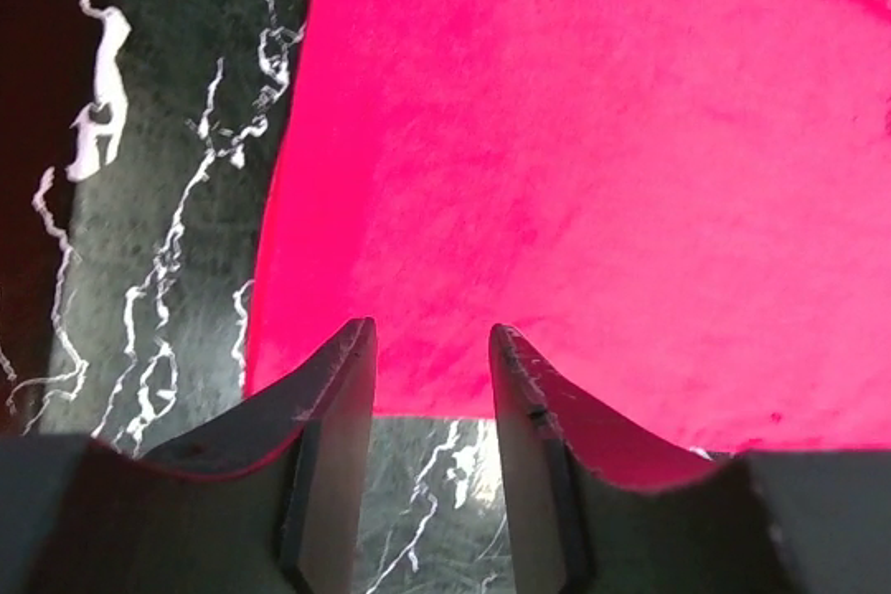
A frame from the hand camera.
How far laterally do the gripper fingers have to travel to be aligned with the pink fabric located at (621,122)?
Right 0.073 m.

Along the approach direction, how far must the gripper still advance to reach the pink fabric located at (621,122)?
0.127 m.

